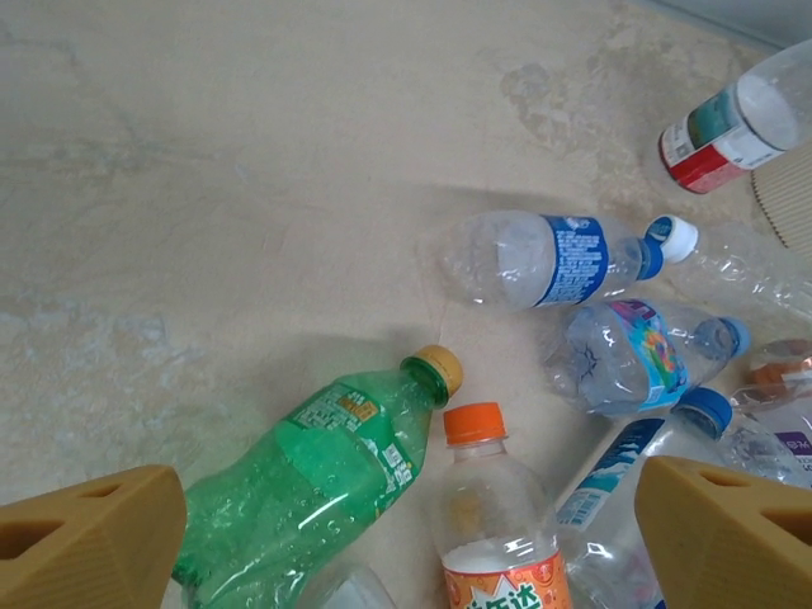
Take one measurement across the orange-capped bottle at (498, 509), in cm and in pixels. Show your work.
True size ≈ 5.8 cm
Edges: (432, 523), (548, 500)
Apparent size = √((548 - 432)² + (523 - 500)²) = 118 px
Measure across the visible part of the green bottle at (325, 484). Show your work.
True size ≈ 5.9 cm
Edges: (269, 430), (368, 526)
Apparent size = √((368 - 269)² + (526 - 430)²) = 138 px
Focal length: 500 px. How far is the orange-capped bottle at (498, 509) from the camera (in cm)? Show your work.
Distance = focal length · true size / apparent size = 500 · 5.8 / 118 = 24.6 cm
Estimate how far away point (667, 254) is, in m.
0.348
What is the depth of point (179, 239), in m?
0.258
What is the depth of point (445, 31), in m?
0.376
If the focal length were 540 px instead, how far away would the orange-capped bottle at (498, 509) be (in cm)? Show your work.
Distance = focal length · true size / apparent size = 540 · 5.8 / 118 = 26.5 cm
